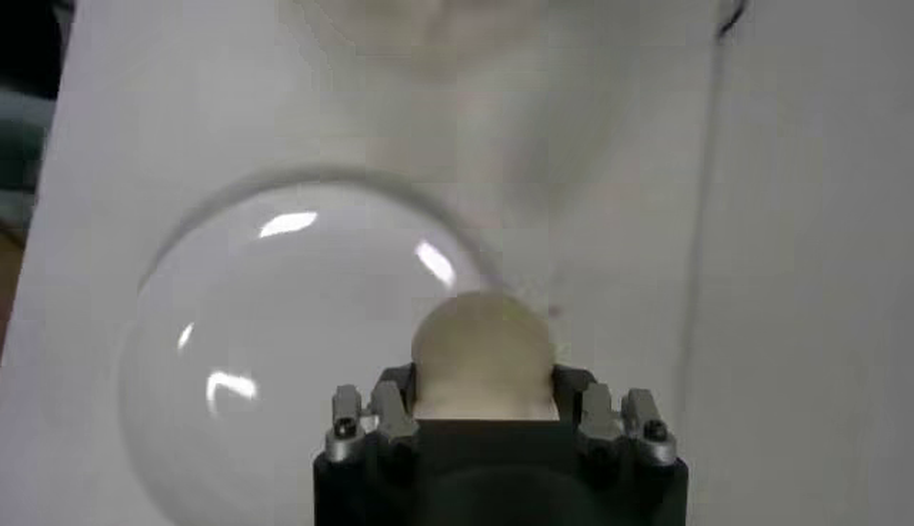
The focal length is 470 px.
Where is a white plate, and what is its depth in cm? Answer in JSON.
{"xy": [290, 295], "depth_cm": 39.3}
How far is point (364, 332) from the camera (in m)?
0.406
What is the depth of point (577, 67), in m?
0.452
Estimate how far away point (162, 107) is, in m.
0.380
